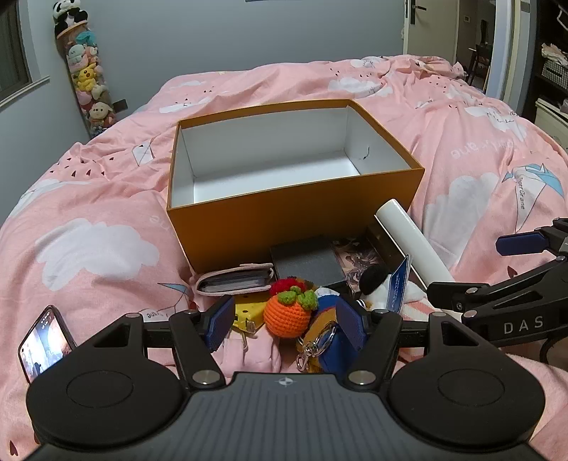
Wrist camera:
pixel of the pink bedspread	(88, 220)
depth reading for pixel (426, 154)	360 millimeters
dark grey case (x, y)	(305, 260)
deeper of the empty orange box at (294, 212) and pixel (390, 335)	the empty orange box at (294, 212)
